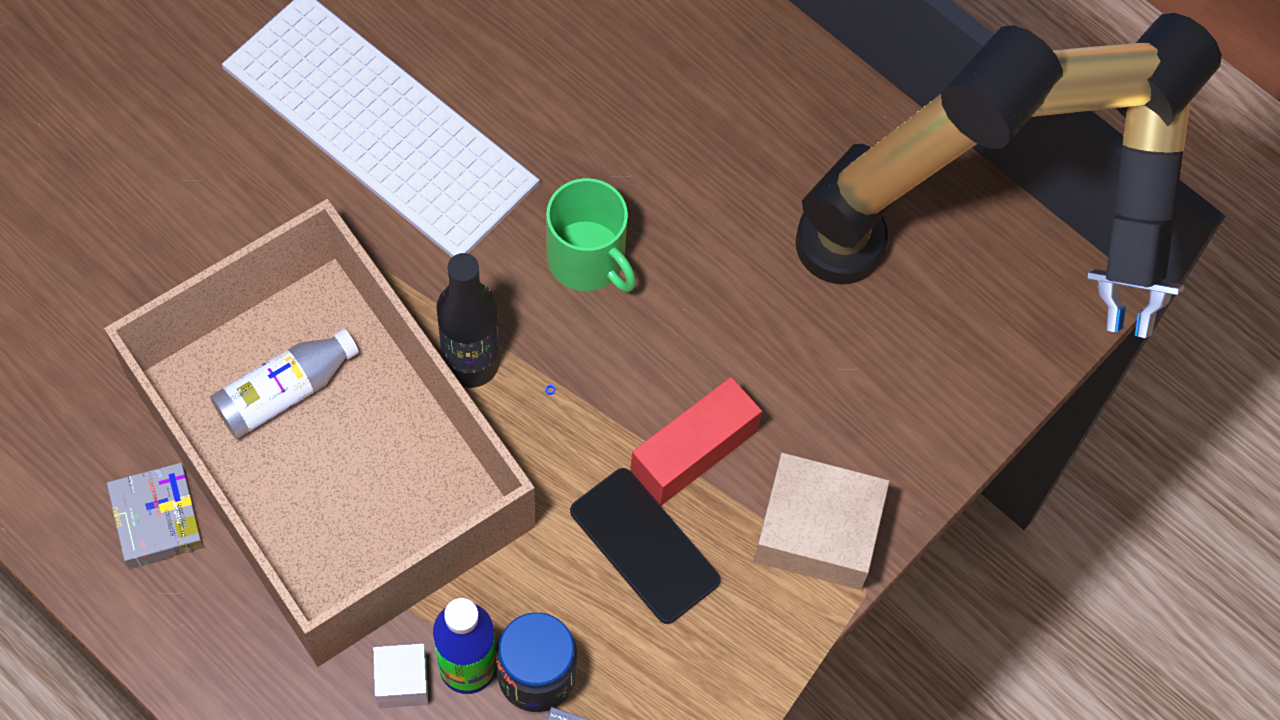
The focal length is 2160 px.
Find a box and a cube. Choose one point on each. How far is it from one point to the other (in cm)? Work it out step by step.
Box: at (155, 516), depth ~ 217.1 cm
Cube: at (400, 676), depth ~ 209.7 cm
Gap across the image ~ 29.5 cm
Depth gap = 217.1 - 209.7 = 7.4 cm
Distance = sqrt(gap across the image**2 + depth gap**2) = sqrt(29.5**2 + 7.4**2) = 30.4 cm
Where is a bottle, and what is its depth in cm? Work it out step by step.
Pixel: (281, 382)
Edges: (221, 418), (352, 340)
Apparent size = sqrt((352 - 221)**2 + (418 - 340)**2) = 152 px
Real size ~ 15.7 cm
Distance = focal length * real size / apparent size = 2160 * 15.7 / 152 = 223.1 cm
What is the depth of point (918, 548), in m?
2.220
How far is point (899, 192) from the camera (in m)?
2.131
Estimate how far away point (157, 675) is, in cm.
213.7
